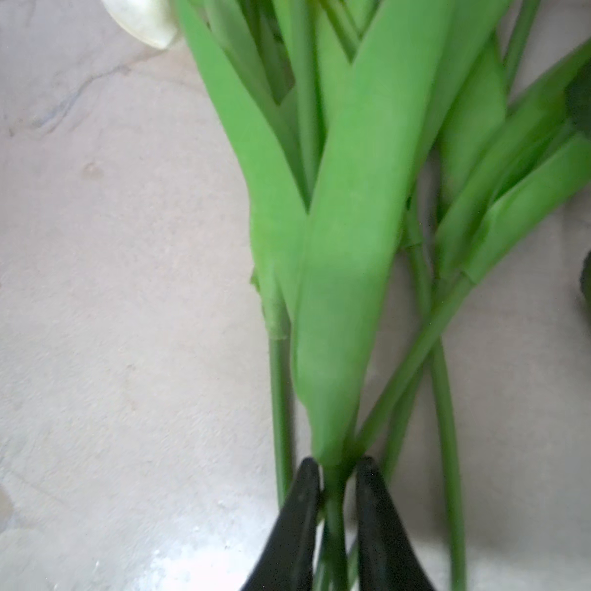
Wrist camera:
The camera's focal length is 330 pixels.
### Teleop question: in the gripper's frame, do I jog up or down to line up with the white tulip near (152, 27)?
Go up.

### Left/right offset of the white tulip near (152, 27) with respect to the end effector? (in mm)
Probably 60 mm left.

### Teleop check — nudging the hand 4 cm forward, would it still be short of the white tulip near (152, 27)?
yep

